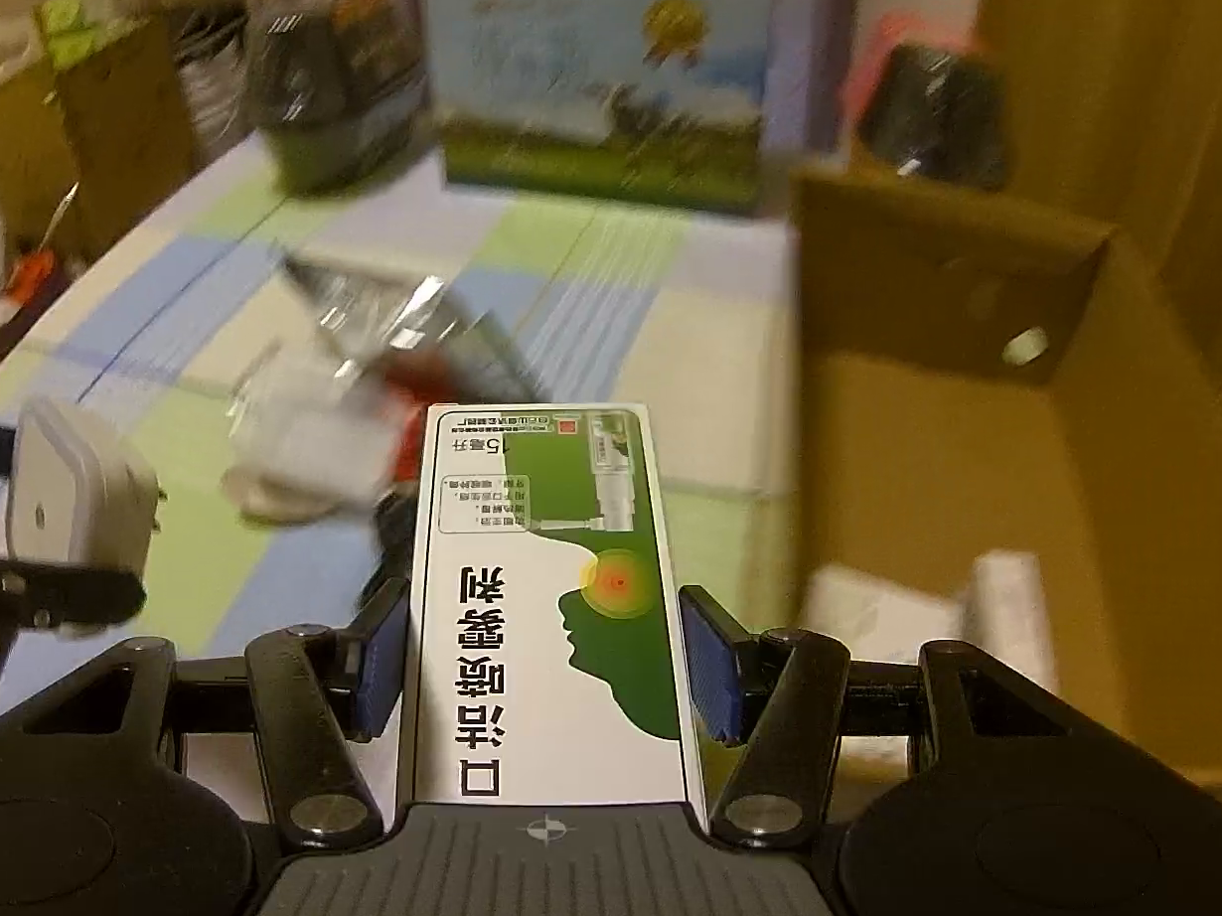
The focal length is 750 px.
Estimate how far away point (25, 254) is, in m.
1.094
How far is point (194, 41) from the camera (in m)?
1.331
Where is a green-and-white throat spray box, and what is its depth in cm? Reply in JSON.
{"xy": [548, 610], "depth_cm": 13.4}
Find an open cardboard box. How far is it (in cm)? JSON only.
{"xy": [995, 451], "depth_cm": 39.8}
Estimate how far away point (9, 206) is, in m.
1.071
